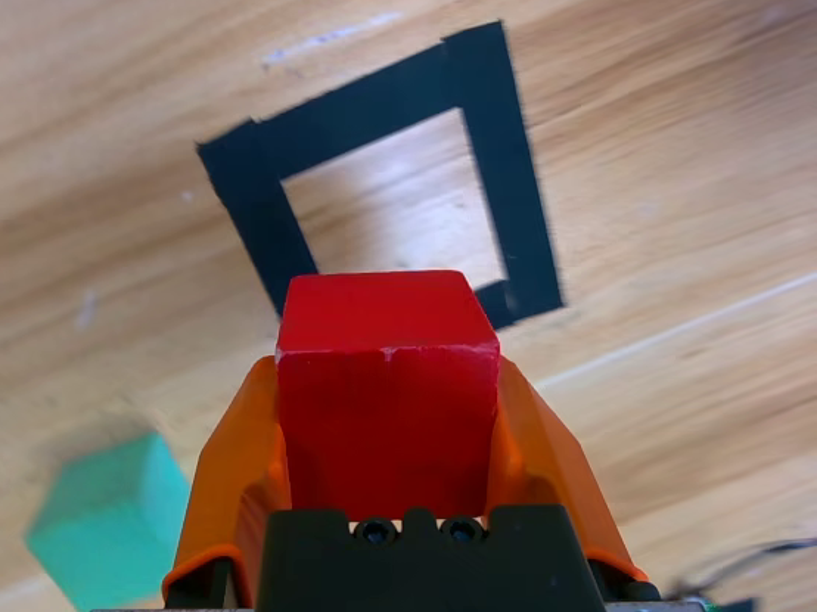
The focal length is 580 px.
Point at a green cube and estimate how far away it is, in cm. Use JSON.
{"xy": [103, 533], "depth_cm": 18.6}
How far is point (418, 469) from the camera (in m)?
0.12
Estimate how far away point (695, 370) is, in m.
0.24
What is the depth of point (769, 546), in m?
0.29
